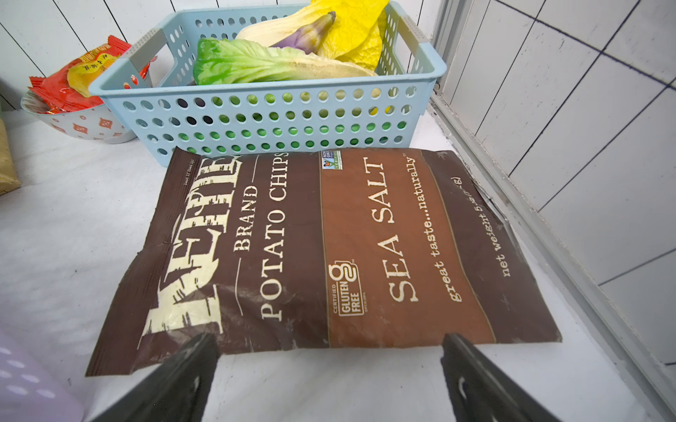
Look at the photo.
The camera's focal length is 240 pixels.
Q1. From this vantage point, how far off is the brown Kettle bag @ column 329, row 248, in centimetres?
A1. 16.2 centimetres

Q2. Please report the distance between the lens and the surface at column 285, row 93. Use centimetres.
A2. 20.2 centimetres

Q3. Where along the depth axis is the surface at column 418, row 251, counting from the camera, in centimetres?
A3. 16.6 centimetres

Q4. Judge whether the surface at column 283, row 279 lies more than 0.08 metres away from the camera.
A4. Yes

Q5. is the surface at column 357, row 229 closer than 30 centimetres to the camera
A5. Yes

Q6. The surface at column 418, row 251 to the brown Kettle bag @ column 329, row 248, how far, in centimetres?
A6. 6.3 centimetres

